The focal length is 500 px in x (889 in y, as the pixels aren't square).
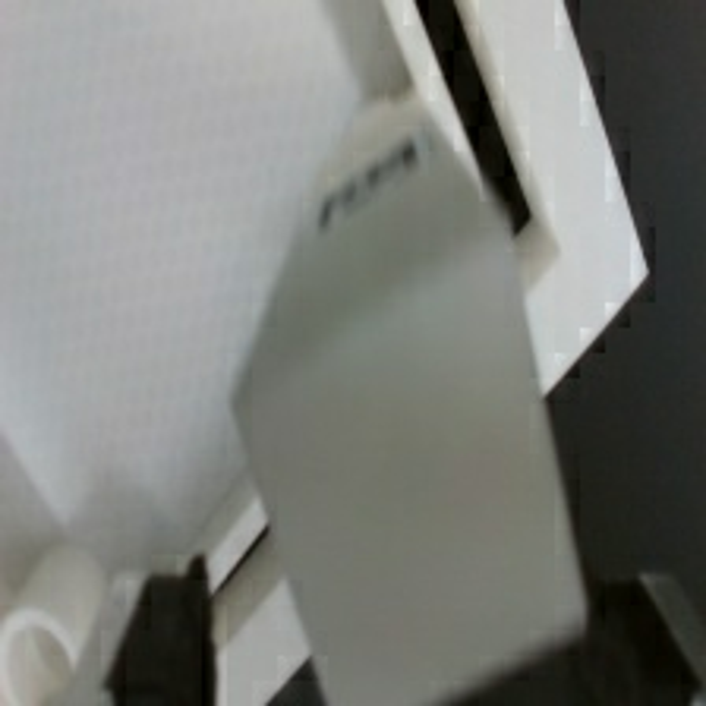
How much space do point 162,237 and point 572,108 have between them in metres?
0.14

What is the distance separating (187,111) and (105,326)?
0.06 metres

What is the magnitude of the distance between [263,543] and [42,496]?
9.4 centimetres

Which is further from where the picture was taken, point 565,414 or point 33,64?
point 565,414

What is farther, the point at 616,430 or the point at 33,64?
the point at 616,430

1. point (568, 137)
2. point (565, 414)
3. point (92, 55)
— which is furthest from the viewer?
point (565, 414)

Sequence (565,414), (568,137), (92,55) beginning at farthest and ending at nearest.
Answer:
1. (565,414)
2. (92,55)
3. (568,137)

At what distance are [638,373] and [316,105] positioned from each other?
13.4cm

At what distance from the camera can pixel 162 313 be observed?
7.33 inches

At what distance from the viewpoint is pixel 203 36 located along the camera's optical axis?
0.548 ft

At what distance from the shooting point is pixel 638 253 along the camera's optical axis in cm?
15.4

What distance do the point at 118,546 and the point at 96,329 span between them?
0.174 feet

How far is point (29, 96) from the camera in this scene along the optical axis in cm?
17.1

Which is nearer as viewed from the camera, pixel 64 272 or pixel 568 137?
pixel 568 137

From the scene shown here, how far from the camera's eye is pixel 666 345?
189 millimetres

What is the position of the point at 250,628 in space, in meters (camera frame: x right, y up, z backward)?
(-0.039, -0.058, -0.182)

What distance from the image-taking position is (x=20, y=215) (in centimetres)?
17.9

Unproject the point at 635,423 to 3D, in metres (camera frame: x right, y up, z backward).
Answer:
(0.108, -0.017, -0.195)

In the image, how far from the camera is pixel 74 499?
0.661 ft

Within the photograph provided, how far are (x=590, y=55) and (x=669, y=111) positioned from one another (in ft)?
0.10

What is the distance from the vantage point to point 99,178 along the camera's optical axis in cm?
17.6

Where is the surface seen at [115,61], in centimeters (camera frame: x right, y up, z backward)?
(-8.2, 5.4, -16.9)

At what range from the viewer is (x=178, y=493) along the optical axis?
0.20m
